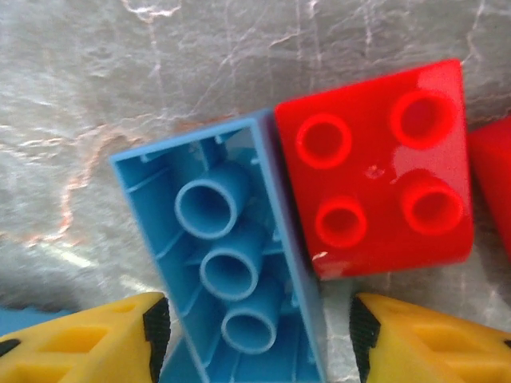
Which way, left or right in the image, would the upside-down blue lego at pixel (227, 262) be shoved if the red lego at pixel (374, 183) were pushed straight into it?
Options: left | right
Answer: left
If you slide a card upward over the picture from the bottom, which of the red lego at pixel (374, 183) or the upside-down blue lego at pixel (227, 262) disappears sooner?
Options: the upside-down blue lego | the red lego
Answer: the upside-down blue lego
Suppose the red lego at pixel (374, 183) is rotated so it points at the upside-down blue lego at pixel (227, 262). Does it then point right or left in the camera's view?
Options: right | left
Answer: left
